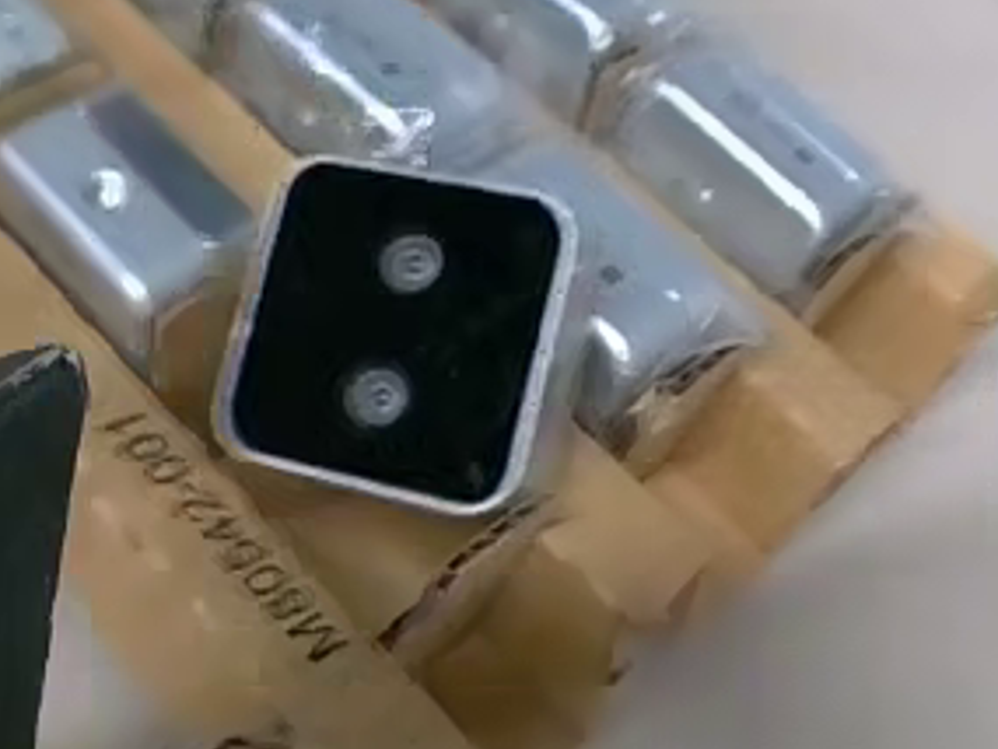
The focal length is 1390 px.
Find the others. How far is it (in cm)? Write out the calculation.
Position in the image: (390, 330)
Edge pixels: (371, 495), (451, 176)
Size in the image = √((451 - 371)² + (495 - 176)²) = 329 px
Real size ≈ 4.2 cm
Distance = focal length · real size / size in the image = 1390 · 4.2 / 329 = 17.7 cm
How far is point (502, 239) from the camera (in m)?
0.174
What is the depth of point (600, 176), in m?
0.210
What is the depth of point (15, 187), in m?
0.195
